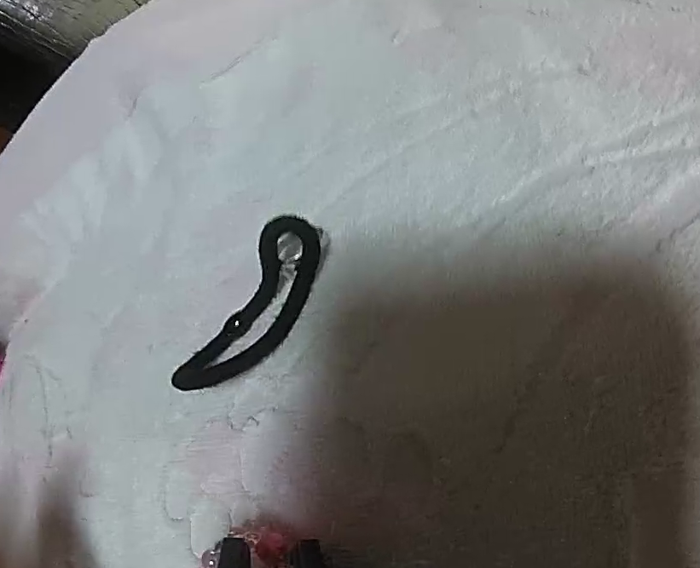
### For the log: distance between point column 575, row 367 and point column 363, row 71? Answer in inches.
6.4

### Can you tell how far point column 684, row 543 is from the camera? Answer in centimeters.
7.0

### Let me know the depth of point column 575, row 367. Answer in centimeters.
10.0

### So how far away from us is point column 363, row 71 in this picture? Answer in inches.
8.5

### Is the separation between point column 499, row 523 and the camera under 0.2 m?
Yes

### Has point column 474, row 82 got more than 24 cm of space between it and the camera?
No

